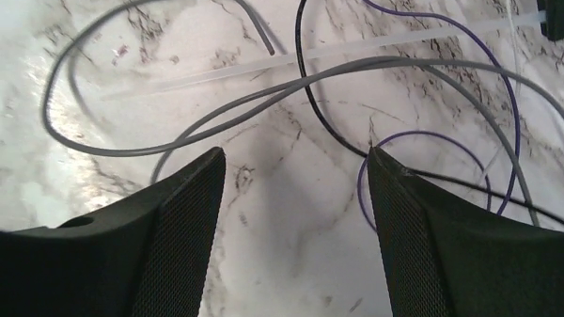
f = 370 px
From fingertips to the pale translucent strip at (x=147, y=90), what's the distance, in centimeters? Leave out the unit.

8.8

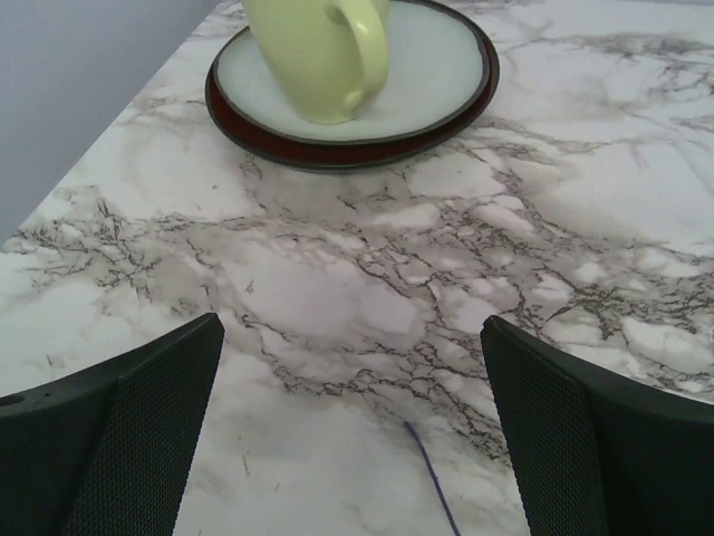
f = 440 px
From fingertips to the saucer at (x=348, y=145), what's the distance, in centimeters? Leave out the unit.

14.4

